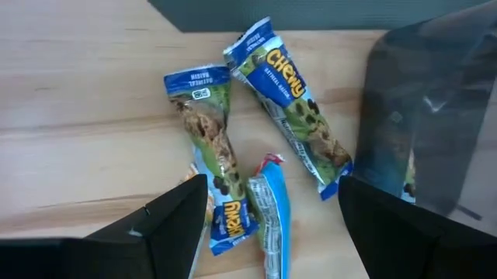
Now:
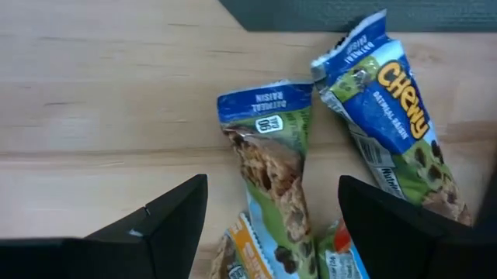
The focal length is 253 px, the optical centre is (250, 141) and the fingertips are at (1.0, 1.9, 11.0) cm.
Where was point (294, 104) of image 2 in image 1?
[218, 80]
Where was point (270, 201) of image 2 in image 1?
[206, 145]
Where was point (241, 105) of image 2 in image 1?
[181, 81]
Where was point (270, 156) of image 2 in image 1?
[203, 113]
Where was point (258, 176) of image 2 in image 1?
[196, 128]
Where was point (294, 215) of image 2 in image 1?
[223, 153]
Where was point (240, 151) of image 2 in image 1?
[183, 113]
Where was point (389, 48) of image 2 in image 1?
[273, 40]
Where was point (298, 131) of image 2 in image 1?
[221, 97]
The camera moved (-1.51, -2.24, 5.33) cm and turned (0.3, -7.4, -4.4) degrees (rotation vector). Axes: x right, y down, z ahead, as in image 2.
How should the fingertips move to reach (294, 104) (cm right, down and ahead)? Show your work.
In image 1: (218, 80)
Lens distortion: small
Without the rotation = (218, 80) rotated by (-0.3, 7.4, 4.4) degrees = (256, 81)
Shift in x = 256 - 294 = -38 px
Pixels from centre = 256 - 250 = 6 px
Depth = (focal length * move right - pixels from centre * move ahead) / shift = (253 * (-1.51) - 6 * 5.33) / (-38) = (-382.03 - 31.98) / (-38) = -414.01 / (-38) = 10.9 cm
Right of the camera = (x - centre x) * depth / focal length = (294 - 250) * 10.9 / 253 = 1.9 cm
Down from the camera = (y - centre y) * depth / focal length = (104 - 141) * 10.9 / 253 = -1.6 cm
From the fingertips = (right, down, depth) - fingertips = (1.9, -1.6, 10.9) - (1.0, 1.9, 11.0) = (0.9, -3.5, -0.1) cm
Is that point where the fingertips would close? no
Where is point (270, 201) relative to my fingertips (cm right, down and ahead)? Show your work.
In image 1: (206, 145)
Lens distortion: small
Without the rotation = (206, 145) rotated by (-0.3, 7.4, 4.4) degrees = (239, 144)
Shift in y = 144 - 201 = -57 px
Pixels from centre = 144 - 141 = 3 px
Depth = (focal length * move down - pixels from centre * move ahead) / shift = (253 * (-2.24) - 3 * 5.33) / (-57) = (-566.72 - 15.99) / (-57) = -582.71 / (-57) = 10.2 cm
Right of the camera = (x - centre x) * depth / focal length = (270 - 250) * 10.2 / 253 = 0.8 cm
Down from the camera = (y - centre y) * depth / focal length = (201 - 141) * 10.2 / 253 = 2.4 cm
From the fingertips = (right, down, depth) - fingertips = (0.8, 2.4, 10.2) - (1.0, 1.9, 11.0) = (-0.2, 0.5, -0.8) cm
Is that point where the fingertips would close? yes
